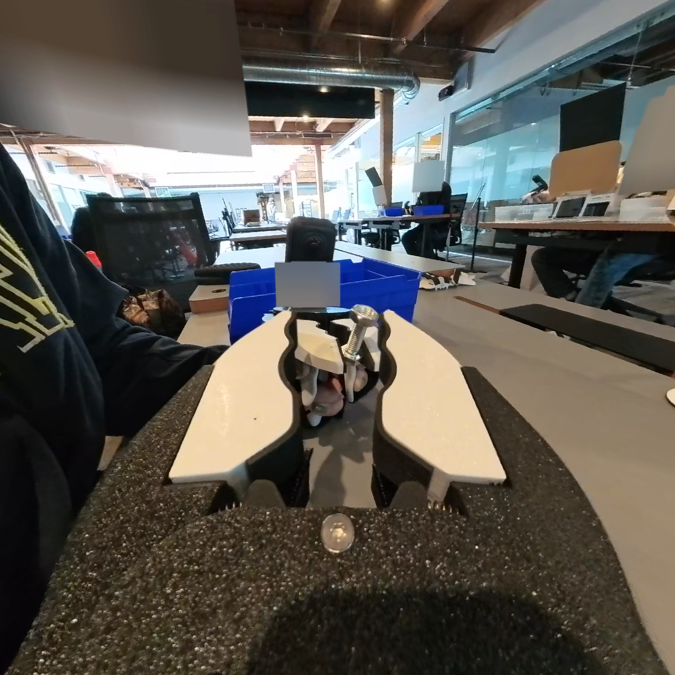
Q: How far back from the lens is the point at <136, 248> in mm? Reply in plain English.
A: Its depth is about 1282 millimetres.
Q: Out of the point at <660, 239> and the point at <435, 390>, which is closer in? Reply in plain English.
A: The point at <435, 390> is nearer.
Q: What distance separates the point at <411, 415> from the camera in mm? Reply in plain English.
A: Somewhere near 75 millimetres.
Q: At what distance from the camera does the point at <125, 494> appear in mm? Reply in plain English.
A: Close to 58 millimetres.
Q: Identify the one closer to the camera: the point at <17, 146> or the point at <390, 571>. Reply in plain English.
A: The nearer one is the point at <390, 571>.
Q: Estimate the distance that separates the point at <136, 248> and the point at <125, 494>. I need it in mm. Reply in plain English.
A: It comes to 1562 millimetres.
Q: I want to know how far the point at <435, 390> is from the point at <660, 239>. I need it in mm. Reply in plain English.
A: Somewhere around 1862 millimetres.
